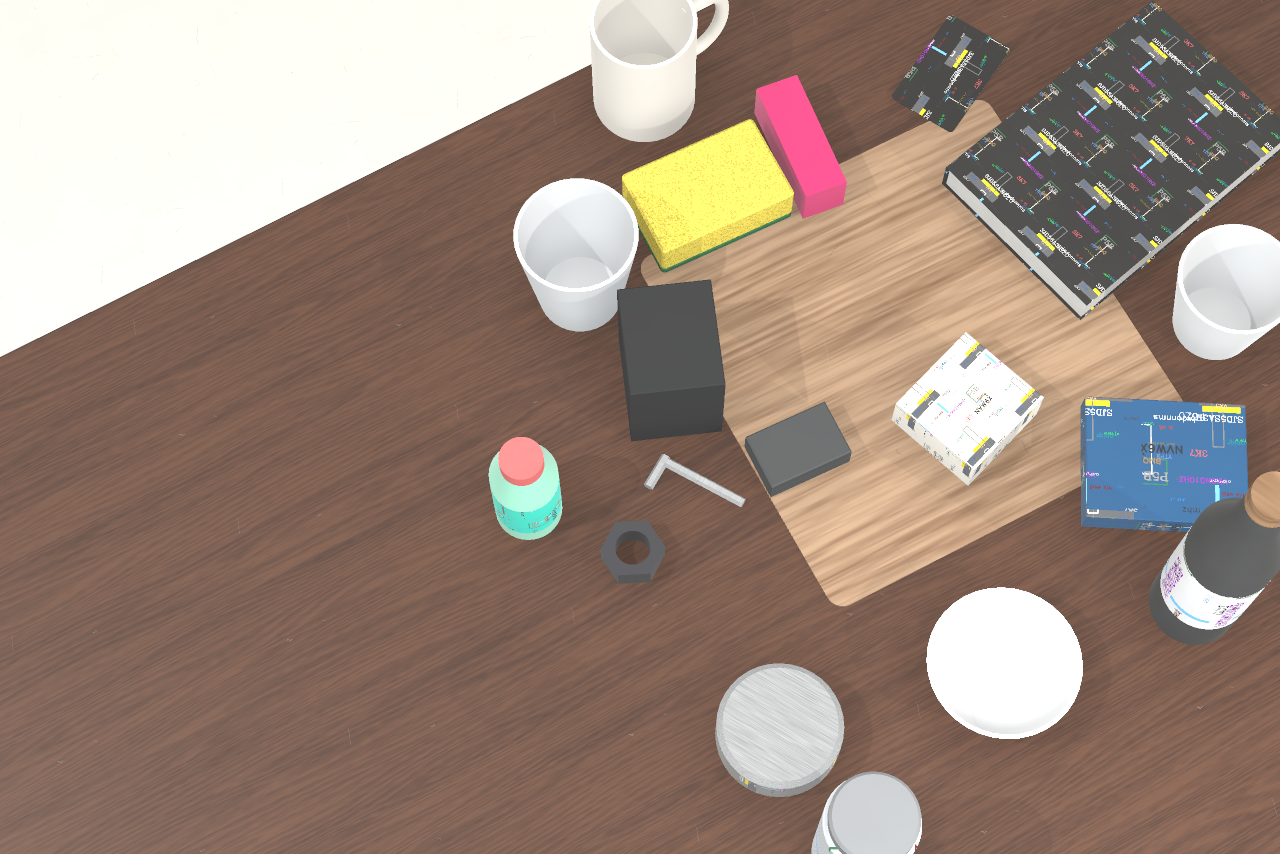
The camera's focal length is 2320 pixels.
how far away is the spot at x=1258, y=304 from the camera in this shot
1. 50 cm
2. 303 cm
3. 166 cm
4. 91 cm
Answer: 3
how far away is the box at x=671, y=360 from the camera in this shot
1. 637 cm
2. 157 cm
3. 78 cm
4. 316 cm
Answer: 2
how far away is the bottle at x=1220, y=565 from the camera in this shot
1. 145 cm
2. 534 cm
3. 346 cm
4. 224 cm
Answer: 1
how far away is the card at x=950, y=73 from the camera in this shot
1. 174 cm
2. 102 cm
3. 60 cm
4. 35 cm
Answer: 1
how far away is the bowl at x=1004, y=663 from the camera in this shot
1. 37 cm
2. 18 cm
3. 76 cm
4. 158 cm
Answer: 4
